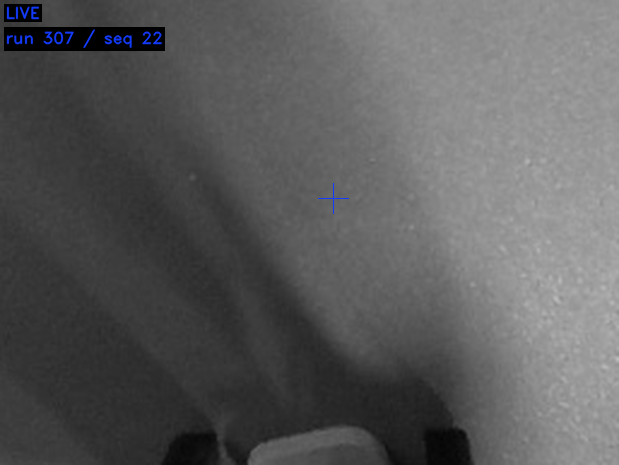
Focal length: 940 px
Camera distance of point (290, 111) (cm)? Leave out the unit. 15.5
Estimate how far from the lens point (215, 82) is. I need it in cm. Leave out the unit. 15.5
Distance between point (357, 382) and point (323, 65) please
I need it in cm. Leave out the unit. 5.3
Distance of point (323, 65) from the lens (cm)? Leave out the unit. 15.3
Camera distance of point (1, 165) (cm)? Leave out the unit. 15.9
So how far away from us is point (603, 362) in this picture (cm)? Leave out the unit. 15.7
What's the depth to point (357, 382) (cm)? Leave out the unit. 16.0
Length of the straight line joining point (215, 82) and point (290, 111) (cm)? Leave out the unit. 1.3
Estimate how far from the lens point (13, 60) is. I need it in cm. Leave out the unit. 15.7
